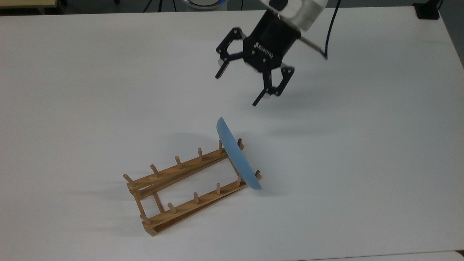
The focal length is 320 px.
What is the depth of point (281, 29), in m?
0.556
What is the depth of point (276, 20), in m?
0.554
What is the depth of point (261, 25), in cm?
57.1
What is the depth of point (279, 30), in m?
0.557
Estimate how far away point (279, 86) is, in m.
0.611
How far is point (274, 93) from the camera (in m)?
0.618
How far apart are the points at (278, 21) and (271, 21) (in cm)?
1.4
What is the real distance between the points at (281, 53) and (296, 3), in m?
0.096
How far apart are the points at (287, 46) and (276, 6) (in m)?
0.082
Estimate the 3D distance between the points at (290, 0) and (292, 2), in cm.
0.5
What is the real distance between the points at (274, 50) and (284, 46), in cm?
1.9
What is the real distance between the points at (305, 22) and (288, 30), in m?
0.031
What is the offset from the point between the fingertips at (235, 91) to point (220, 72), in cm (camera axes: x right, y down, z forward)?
-3.0, -3.4, -1.6
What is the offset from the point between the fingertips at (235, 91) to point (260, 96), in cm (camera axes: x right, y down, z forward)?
4.8, 1.4, -2.0
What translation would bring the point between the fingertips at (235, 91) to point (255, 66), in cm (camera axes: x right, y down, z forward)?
3.7, -4.2, -3.6
